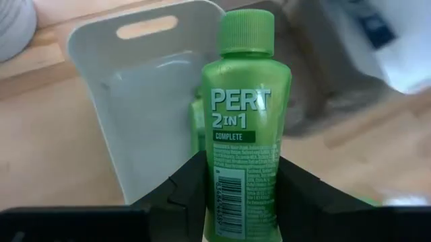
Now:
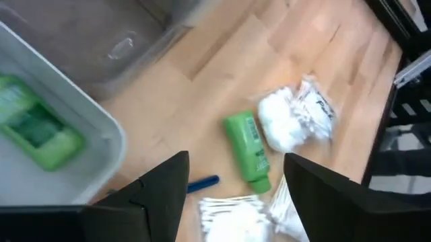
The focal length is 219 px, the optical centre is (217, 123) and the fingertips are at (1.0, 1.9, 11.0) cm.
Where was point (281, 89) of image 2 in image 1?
[416, 197]
